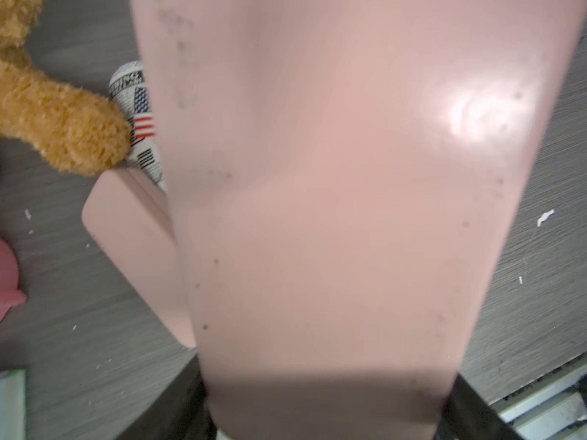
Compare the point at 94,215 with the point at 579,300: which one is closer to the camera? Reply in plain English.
The point at 94,215 is closest.

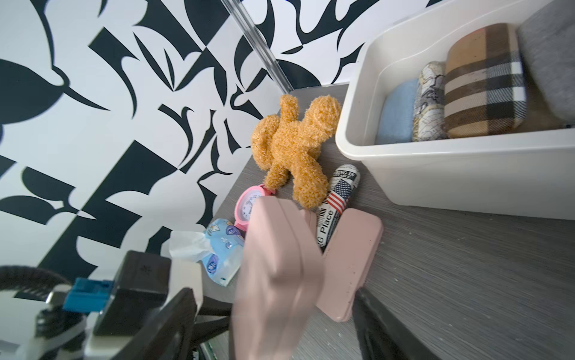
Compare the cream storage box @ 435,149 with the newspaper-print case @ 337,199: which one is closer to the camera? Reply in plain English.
The cream storage box is closest.

